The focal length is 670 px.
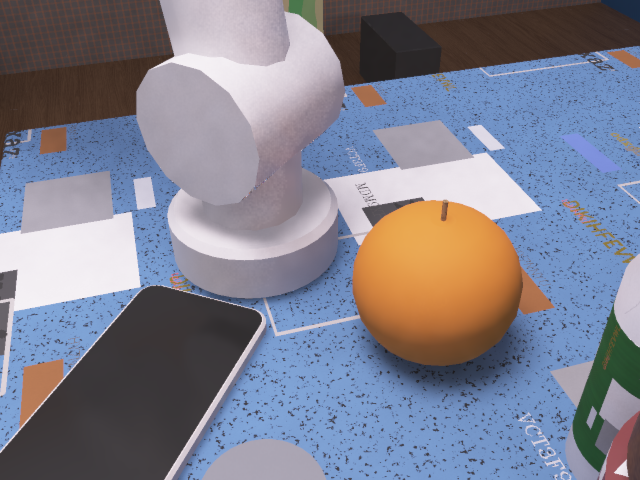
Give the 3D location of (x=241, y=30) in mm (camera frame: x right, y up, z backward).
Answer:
(-35, 95, -305)

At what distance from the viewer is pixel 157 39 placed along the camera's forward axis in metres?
2.901

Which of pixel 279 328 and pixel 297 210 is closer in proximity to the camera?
pixel 279 328

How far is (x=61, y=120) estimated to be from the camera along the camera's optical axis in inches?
97.47

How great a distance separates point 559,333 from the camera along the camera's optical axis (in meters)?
0.350

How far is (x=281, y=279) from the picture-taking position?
364 millimetres

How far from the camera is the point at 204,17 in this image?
29.9 cm

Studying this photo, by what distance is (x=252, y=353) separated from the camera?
13.32 inches

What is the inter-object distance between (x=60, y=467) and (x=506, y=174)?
337 millimetres

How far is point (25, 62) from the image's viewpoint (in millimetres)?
2801

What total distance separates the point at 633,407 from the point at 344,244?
20.4 cm

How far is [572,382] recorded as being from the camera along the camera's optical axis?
1.065 feet

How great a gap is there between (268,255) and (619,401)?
181 millimetres

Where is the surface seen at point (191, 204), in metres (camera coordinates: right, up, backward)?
(-0.074, 0.020, -0.386)

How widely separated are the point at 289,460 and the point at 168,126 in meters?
0.211

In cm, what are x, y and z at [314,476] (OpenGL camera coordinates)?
(-0.1, -5.5, -15.7)

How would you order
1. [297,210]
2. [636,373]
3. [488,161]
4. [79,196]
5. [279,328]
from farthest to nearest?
[488,161], [79,196], [297,210], [279,328], [636,373]

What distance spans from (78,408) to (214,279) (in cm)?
9.6

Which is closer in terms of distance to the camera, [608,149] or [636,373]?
[636,373]

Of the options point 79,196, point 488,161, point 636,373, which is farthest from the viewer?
point 488,161

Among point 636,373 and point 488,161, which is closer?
point 636,373

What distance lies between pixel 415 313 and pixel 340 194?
0.177 meters

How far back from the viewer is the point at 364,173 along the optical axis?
47.6cm
